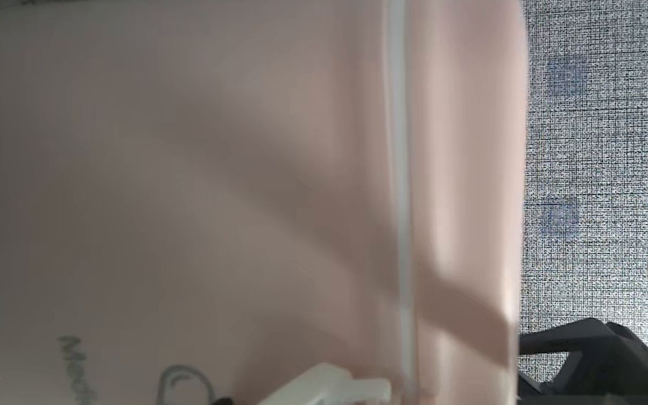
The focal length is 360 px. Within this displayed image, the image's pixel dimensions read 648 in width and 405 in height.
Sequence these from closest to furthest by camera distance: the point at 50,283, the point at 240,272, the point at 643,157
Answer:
the point at 240,272
the point at 50,283
the point at 643,157

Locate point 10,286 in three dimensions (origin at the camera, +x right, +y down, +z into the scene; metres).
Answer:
(-0.086, 0.023, 0.127)

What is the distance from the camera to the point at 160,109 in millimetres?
101

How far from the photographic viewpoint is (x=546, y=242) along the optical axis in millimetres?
564

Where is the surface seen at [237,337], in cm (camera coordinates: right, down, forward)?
(-2.1, 3.3, 10.1)

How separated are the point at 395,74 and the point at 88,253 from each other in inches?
3.78

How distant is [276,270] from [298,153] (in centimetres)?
2.8

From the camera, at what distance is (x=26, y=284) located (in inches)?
4.94

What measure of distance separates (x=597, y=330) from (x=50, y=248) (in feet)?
0.75

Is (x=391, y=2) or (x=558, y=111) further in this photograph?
(x=558, y=111)

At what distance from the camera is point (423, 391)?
0.08 meters

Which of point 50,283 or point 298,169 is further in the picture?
point 50,283

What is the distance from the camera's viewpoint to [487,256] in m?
0.07

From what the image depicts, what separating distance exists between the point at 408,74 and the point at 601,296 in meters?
0.68

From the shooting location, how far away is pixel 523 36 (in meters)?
0.07

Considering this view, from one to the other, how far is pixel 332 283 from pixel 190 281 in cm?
3.9

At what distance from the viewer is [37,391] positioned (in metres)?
0.13

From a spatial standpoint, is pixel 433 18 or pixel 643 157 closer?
pixel 433 18

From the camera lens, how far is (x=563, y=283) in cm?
55.3

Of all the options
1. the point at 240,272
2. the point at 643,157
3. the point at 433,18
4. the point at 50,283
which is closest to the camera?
the point at 433,18

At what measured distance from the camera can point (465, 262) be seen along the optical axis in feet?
0.25

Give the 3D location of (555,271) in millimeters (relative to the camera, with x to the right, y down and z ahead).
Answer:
(405, 114, 559)

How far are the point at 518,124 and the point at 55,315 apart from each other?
0.14m
